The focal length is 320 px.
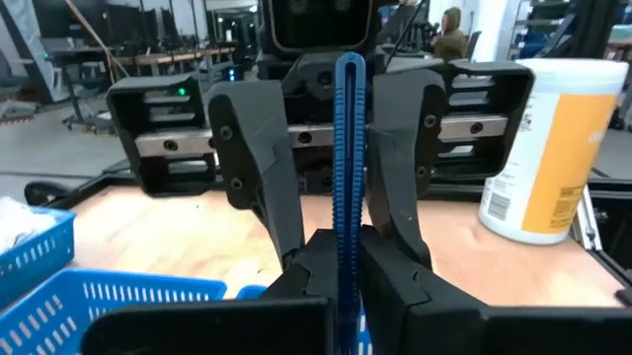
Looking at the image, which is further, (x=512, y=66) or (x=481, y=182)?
(x=481, y=182)

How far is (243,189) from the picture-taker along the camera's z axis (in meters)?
0.15

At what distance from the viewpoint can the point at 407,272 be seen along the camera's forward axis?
7.1 centimetres

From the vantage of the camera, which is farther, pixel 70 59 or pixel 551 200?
pixel 70 59

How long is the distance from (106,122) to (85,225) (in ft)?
13.77

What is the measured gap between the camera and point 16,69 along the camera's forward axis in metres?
4.69

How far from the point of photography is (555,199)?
1.200 ft

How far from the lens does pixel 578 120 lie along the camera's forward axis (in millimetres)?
329

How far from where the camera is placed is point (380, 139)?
0.11 metres

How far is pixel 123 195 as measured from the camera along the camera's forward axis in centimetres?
52.5

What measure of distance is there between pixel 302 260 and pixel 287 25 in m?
0.12

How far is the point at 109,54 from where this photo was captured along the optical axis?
384.8 centimetres

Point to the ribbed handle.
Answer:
(348,250)

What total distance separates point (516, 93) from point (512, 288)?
0.26 metres

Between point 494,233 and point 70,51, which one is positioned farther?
point 70,51

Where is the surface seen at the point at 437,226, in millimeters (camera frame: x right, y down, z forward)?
(162, 62, 433)

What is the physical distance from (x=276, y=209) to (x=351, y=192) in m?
0.02

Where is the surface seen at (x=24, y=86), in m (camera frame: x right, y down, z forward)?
(-4.423, -1.418, 4.754)
